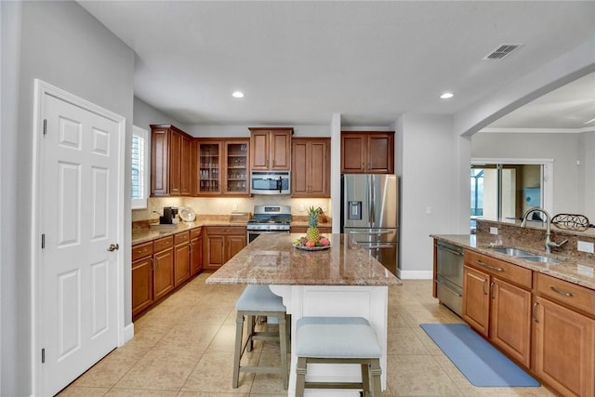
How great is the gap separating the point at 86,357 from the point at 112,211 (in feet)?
3.70

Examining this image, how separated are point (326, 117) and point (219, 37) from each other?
2.72 metres

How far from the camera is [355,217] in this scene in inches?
184

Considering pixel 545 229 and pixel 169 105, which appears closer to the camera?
pixel 545 229

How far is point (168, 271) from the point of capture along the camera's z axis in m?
3.76

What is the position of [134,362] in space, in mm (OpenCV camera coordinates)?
(-1332, 1336, 2326)

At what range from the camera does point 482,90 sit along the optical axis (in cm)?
356

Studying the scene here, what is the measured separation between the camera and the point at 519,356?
7.16 ft

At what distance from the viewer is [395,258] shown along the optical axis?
4.74 m

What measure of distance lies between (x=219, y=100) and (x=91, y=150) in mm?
2166

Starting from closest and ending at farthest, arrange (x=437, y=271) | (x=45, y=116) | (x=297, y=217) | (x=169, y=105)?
(x=45, y=116), (x=437, y=271), (x=169, y=105), (x=297, y=217)

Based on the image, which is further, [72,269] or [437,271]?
[437,271]

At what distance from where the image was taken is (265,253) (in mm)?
2340

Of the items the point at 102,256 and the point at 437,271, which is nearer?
the point at 102,256

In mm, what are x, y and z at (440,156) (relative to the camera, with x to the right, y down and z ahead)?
(2345, -687, 4680)

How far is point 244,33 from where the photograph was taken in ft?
7.75

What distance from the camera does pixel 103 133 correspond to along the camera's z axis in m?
2.30

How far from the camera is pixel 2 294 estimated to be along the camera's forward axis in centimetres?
155

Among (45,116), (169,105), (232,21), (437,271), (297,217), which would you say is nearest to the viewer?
(45,116)

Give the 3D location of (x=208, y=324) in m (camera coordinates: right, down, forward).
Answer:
(-0.94, 1.34, 3.03)

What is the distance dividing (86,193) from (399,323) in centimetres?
315

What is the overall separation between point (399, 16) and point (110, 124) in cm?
245

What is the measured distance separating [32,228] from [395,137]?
492 cm
